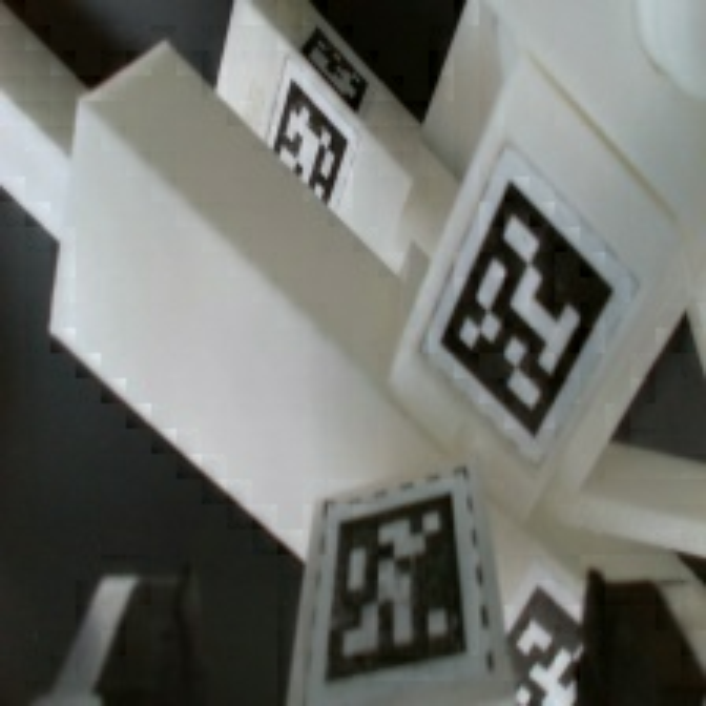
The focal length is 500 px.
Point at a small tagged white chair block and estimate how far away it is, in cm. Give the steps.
Location: (401, 600)
Opposite edges: (303, 590), (495, 584)
Apparent size = sqrt((495 - 303)**2 + (590 - 584)**2) = 192 px
Real size ~ 3.0 cm
Depth = focal length * real size / apparent size = 500 * 3.0 / 192 = 7.8 cm
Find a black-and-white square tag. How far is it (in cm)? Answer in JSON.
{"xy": [319, 48], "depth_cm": 16.1}
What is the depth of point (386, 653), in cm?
7.1
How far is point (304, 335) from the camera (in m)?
0.090
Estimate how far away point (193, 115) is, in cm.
10.2
